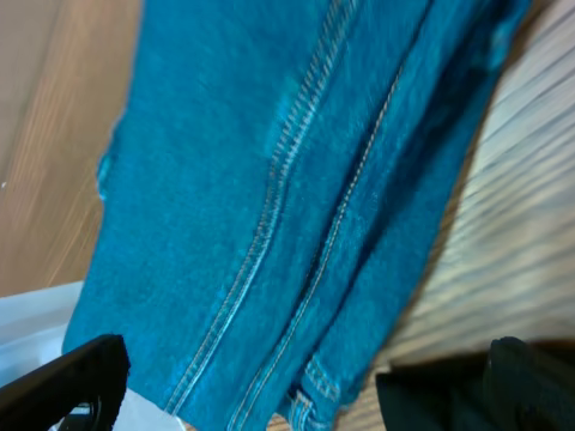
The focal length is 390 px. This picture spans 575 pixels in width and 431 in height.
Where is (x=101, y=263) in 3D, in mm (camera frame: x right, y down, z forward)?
(-126, 33, 271)

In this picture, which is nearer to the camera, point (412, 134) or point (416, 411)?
point (412, 134)

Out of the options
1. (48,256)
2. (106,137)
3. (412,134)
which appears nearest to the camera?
(412,134)

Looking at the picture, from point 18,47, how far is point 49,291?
0.789ft

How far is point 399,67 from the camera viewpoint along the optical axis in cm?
13.9

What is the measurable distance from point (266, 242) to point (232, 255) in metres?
0.029

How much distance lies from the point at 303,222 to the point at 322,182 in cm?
2.4

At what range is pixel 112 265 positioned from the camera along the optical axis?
0.268 metres

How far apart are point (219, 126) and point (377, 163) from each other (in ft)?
0.286

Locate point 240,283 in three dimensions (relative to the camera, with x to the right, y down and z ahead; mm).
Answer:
(-26, 38, 223)

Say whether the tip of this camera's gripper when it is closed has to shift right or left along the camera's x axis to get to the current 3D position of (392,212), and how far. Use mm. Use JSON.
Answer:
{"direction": "right", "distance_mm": 45}

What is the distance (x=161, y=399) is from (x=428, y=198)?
0.717ft

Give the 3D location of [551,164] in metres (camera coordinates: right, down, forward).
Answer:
(0.119, -0.023, 0.168)

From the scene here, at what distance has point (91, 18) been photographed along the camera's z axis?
1.141 feet

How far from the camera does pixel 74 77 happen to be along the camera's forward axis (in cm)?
37.8

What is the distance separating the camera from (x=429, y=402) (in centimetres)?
20.6

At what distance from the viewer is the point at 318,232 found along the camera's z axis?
18.3 centimetres

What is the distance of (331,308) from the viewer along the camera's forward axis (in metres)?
0.201

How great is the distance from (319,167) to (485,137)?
8.4cm

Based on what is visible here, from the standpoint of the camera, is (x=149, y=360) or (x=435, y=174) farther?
(x=149, y=360)

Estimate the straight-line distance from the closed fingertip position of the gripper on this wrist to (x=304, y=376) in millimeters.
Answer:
143

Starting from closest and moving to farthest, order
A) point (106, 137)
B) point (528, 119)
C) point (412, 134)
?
point (412, 134) → point (528, 119) → point (106, 137)

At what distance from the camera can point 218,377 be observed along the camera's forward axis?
9.66 inches

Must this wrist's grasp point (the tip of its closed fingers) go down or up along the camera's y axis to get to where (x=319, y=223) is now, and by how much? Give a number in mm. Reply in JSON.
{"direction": "up", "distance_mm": 31}

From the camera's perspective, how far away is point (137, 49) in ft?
0.716

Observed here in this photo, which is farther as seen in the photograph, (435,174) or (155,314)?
(155,314)

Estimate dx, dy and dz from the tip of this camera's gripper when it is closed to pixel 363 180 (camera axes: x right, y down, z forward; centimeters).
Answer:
(2.7, -4.9, 6.7)
